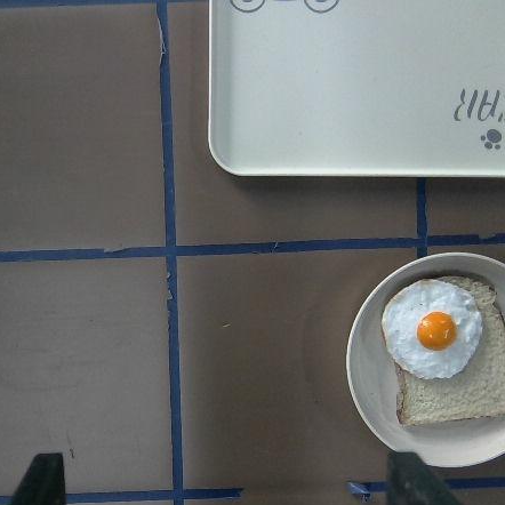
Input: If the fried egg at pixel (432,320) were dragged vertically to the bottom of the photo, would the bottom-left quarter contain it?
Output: no
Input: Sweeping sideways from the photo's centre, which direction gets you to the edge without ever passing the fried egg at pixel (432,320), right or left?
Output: left
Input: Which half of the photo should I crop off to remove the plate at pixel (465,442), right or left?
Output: right
